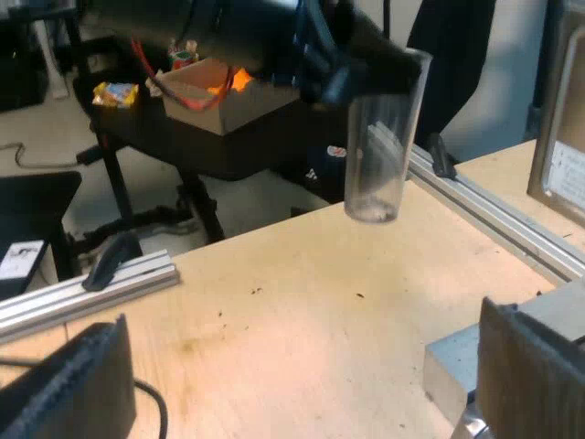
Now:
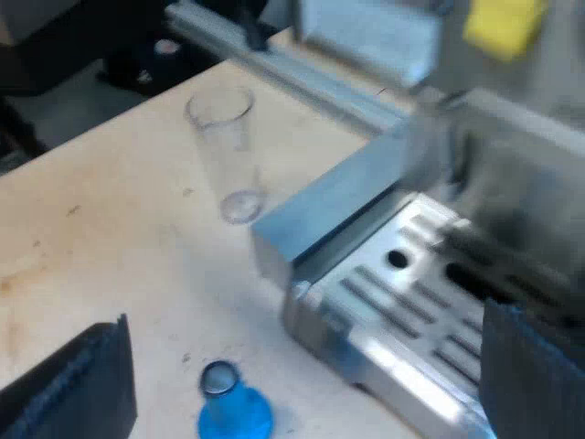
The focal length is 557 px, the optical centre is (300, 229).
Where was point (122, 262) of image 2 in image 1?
[292, 350]
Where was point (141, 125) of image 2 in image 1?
[324, 226]
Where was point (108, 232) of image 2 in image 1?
[282, 319]
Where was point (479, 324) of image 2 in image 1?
out of view
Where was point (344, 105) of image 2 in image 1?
[529, 243]
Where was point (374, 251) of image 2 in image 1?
hidden
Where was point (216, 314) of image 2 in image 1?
[374, 425]
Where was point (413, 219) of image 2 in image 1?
out of view
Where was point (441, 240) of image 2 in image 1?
out of view
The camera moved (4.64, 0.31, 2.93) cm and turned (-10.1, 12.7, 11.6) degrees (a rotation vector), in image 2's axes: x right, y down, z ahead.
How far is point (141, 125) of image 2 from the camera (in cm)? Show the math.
Same point in image 1: (324, 226)
Lens distortion: small
Without the rotation = (324, 226) rotated by (10.1, -12.7, -11.6) degrees = (188, 134)
Disparity in x = 188 - 141 = 47 px
Pixels from centre = 188 - 300 = -112 px
Depth = (focal length · move right - pixels from centre · move ahead) / disparity = (557 · 4.64 - (-112) · 2.93) / 47 = (2584.48 - (-328.16)) / 47 = 2912.64 / 47 = 62.0 cm
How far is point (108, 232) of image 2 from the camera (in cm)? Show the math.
Same point in image 1: (282, 319)
Lens distortion: small
Without the rotation = (282, 319) rotated by (10.1, -12.7, -11.6) degrees = (166, 236)
Disparity in x = 166 - 108 = 58 px
Pixels from centre = 166 - 300 = -134 px
Depth = (focal length · move right - pixels from centre · move ahead) / disparity = (557 · 4.64 - (-134) · 2.93) / 58 = (2584.48 - (-392.62)) / 58 = 2977.1 / 58 = 51.3 cm
